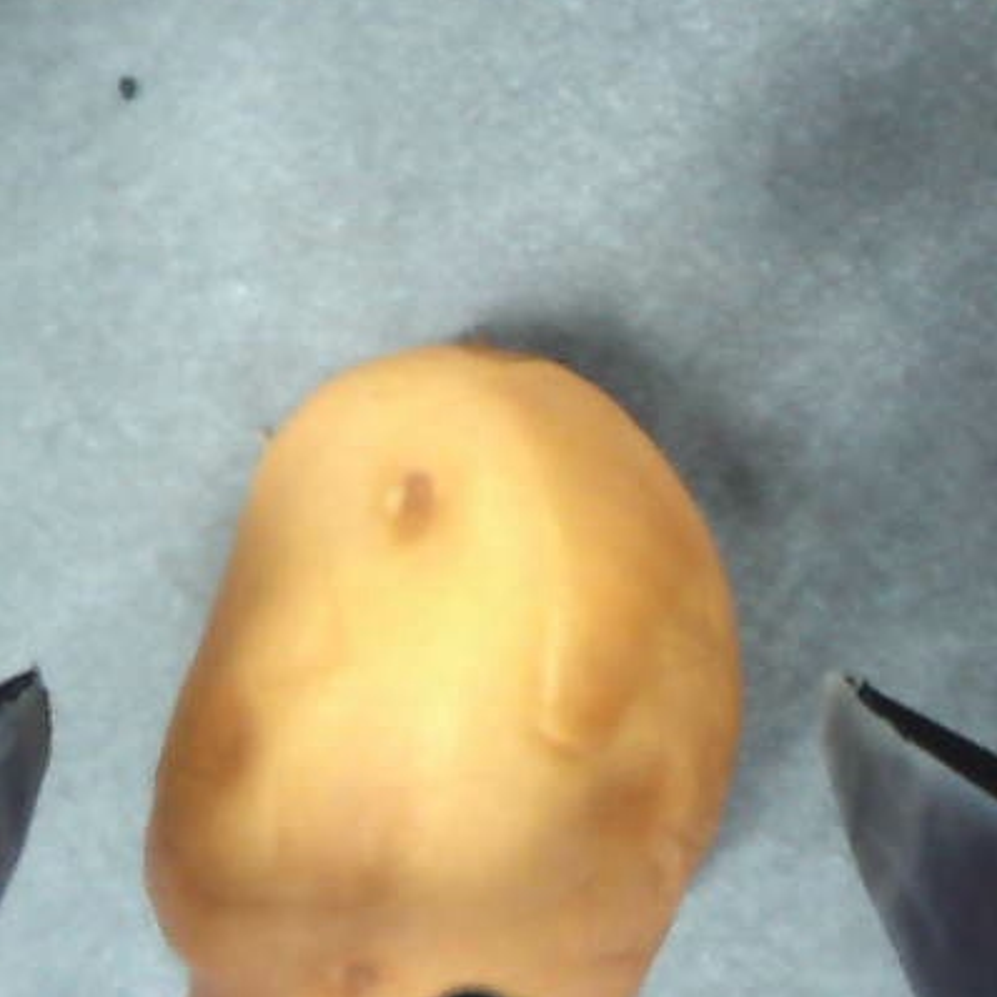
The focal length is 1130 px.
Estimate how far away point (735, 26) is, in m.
0.148
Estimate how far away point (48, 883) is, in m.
0.170
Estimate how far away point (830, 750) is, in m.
0.135
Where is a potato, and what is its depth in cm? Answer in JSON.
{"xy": [447, 762], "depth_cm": 10.5}
